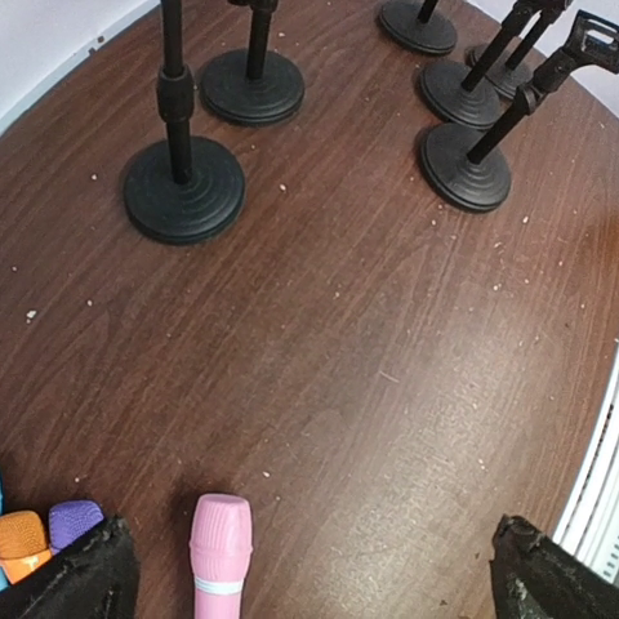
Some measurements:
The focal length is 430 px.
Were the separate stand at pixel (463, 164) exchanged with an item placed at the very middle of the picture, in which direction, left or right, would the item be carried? right
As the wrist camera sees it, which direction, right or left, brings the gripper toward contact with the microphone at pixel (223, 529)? left
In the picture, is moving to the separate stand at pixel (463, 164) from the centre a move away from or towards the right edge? towards
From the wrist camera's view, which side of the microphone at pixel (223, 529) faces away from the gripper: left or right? left
